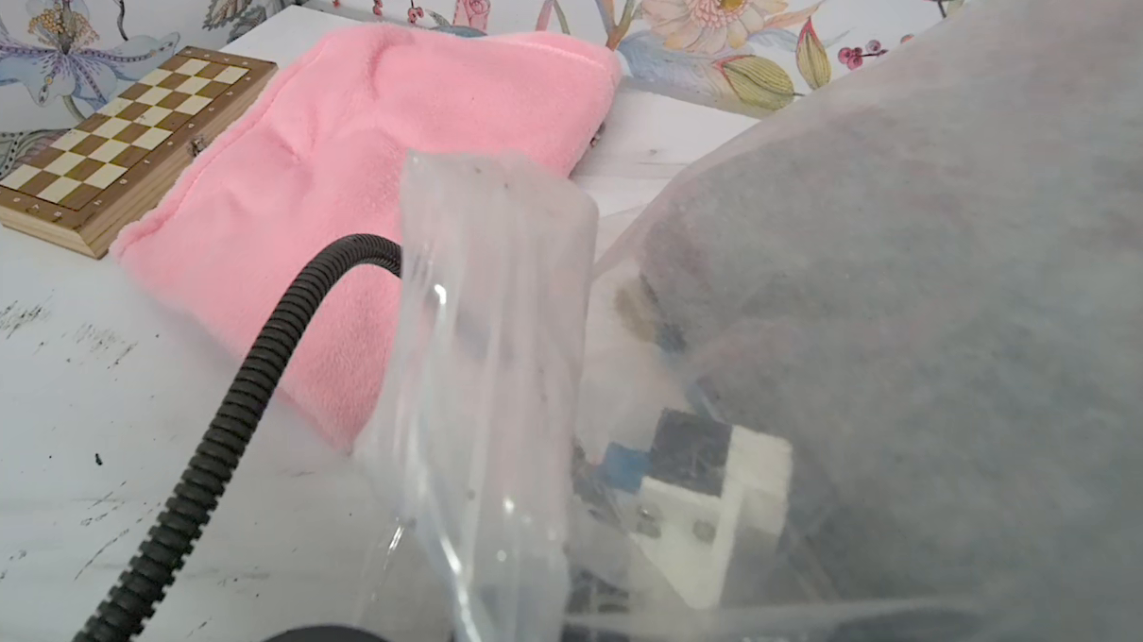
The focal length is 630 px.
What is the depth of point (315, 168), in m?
0.461
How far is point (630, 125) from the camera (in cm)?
54.5
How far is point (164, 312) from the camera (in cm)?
45.1
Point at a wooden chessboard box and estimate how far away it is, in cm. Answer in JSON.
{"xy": [92, 182], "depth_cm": 51.6}
